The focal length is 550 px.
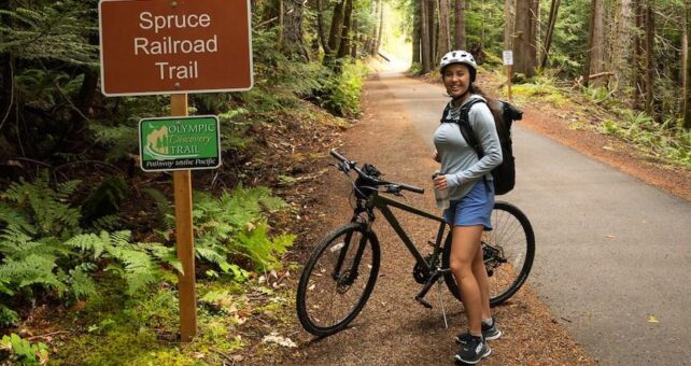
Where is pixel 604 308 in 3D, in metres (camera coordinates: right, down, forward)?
(2.42, 1.17, 5.14)

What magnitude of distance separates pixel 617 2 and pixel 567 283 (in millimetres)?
20830

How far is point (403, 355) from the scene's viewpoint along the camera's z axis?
4289 mm

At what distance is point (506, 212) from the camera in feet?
16.9

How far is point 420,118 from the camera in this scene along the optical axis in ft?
54.6

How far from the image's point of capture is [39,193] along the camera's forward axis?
493 cm

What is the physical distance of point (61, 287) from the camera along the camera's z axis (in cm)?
390

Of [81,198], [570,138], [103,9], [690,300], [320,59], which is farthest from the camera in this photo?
[320,59]

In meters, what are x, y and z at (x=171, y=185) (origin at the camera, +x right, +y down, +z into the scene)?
(-2.38, 0.04, 7.52)

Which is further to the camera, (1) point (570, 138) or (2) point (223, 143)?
(1) point (570, 138)

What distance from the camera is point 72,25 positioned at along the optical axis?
4828mm

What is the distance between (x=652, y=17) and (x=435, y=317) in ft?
72.3

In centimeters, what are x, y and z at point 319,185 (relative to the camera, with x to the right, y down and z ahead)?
(-43, 4, 901)

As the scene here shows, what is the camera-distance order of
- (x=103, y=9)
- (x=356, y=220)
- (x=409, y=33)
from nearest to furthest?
(x=103, y=9) → (x=356, y=220) → (x=409, y=33)

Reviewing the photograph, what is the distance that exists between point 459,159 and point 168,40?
2.26m

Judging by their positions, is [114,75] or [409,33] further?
[409,33]

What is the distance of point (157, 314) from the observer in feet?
14.7

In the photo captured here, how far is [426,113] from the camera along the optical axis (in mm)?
17812

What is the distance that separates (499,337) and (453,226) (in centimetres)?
110

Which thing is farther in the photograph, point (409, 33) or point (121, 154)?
point (409, 33)

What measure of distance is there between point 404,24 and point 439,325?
63.0 meters

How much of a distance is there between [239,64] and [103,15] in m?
0.95

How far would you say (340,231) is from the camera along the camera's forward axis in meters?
4.24
